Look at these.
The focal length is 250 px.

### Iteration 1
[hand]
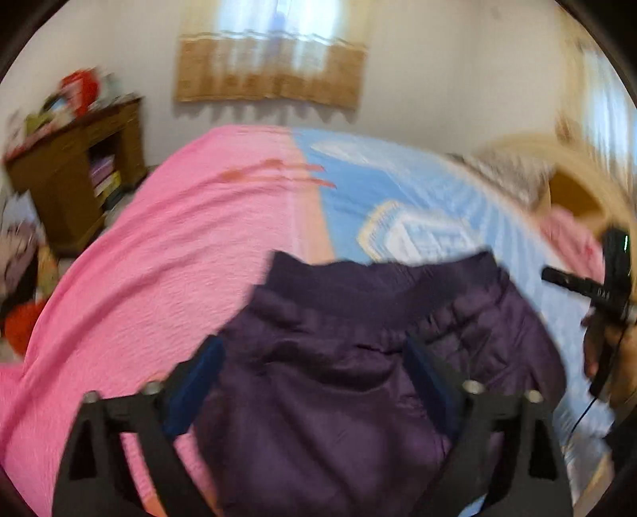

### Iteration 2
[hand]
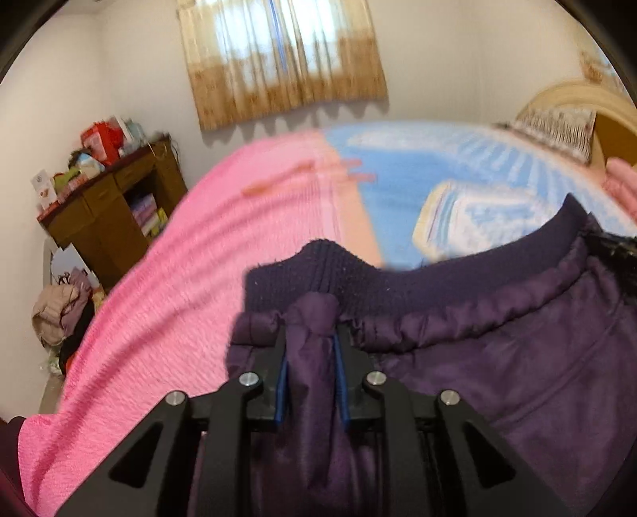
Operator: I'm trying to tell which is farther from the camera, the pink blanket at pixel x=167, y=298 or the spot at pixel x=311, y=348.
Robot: The pink blanket at pixel x=167, y=298
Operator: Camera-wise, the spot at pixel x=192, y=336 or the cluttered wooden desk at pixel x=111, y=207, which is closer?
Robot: The spot at pixel x=192, y=336
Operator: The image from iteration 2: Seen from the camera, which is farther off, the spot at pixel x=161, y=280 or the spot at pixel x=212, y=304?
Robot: The spot at pixel x=161, y=280
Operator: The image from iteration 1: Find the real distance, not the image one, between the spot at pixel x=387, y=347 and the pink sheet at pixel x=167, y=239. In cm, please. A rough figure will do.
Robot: 30 cm
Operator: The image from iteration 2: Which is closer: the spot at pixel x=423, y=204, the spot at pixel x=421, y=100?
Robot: The spot at pixel x=423, y=204
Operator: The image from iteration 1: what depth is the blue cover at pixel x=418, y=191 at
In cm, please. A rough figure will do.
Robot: 64 cm
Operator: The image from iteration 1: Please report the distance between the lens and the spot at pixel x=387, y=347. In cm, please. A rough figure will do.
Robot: 22 cm
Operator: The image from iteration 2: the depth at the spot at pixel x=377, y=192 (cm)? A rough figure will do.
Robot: 38 cm
